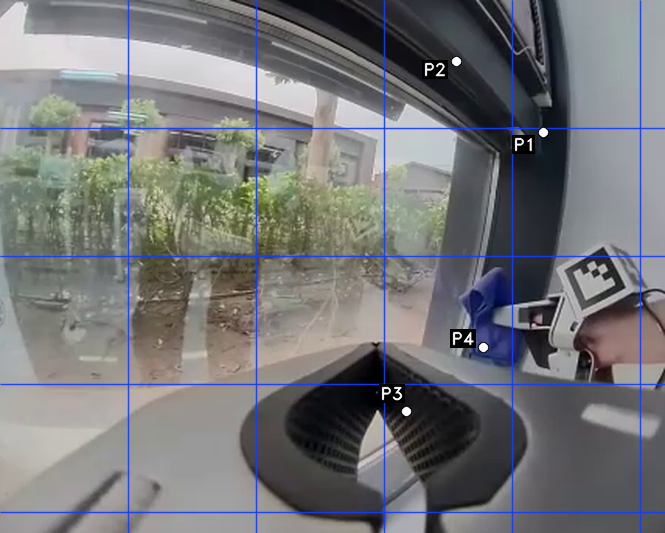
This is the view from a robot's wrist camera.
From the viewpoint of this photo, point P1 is 250 millimetres away.
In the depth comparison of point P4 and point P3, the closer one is point P3.
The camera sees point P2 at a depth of 132 millimetres.
